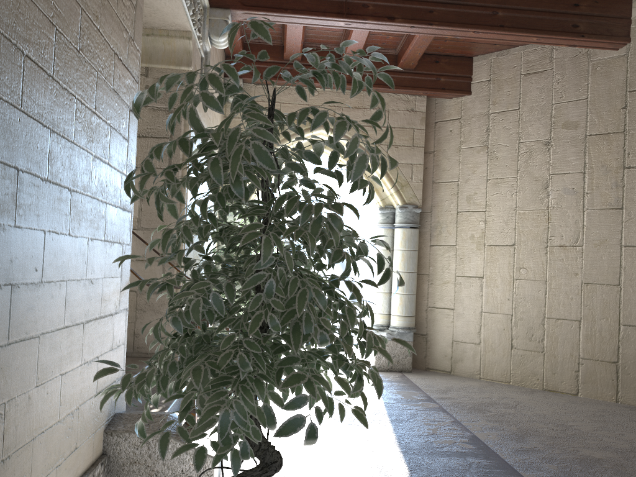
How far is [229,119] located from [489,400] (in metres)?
4.06

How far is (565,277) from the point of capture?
508cm

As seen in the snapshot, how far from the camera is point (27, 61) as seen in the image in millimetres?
1314

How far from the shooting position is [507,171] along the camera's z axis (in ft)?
18.0

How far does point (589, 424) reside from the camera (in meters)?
4.00

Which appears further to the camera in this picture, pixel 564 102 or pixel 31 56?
pixel 564 102

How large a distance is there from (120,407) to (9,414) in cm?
101

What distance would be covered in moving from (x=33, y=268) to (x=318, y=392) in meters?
0.80

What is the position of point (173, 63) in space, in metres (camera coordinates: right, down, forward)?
(-0.94, -1.31, 3.60)

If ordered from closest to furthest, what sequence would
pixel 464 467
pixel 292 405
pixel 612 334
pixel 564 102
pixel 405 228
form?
pixel 292 405 → pixel 464 467 → pixel 612 334 → pixel 564 102 → pixel 405 228

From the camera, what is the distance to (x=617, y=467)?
3.09m

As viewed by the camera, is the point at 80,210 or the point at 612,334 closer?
the point at 80,210

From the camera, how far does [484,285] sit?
558 centimetres

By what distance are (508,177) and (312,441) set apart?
4.86 metres

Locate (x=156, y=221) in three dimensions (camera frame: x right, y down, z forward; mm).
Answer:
(-1062, -281, 3624)

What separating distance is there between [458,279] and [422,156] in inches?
53.7

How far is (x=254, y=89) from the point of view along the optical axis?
572cm

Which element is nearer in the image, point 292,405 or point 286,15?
point 292,405

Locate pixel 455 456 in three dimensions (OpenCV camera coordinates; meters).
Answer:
(0.79, 1.10, 3.14)

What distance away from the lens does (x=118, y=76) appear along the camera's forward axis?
6.70ft

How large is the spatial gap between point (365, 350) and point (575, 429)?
3115 millimetres

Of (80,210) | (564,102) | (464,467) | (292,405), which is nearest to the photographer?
(292,405)

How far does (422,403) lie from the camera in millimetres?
4417
